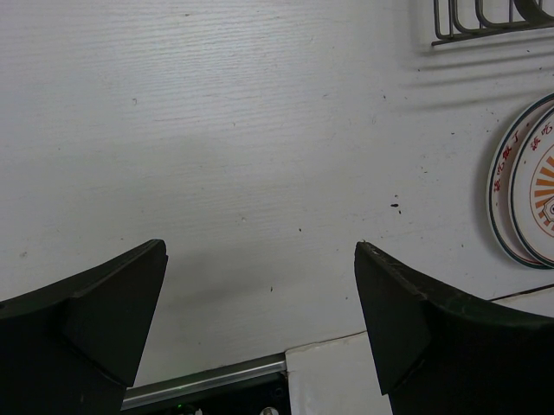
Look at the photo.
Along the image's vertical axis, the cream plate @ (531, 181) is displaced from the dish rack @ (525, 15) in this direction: down.
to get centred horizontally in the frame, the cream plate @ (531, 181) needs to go left.
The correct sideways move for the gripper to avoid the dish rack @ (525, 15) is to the left.
